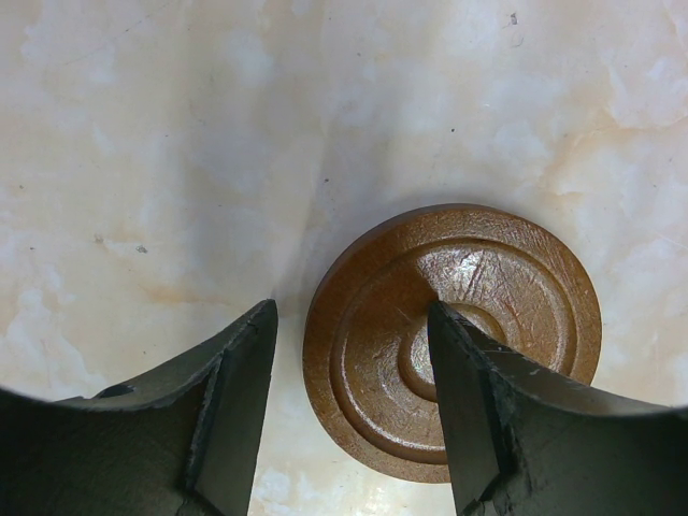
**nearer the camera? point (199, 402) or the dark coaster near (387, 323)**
point (199, 402)

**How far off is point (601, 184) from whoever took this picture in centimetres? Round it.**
15cm

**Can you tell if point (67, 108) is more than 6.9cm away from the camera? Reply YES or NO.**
YES

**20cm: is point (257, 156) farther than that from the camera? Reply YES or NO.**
NO

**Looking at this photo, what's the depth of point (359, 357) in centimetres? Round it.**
15cm

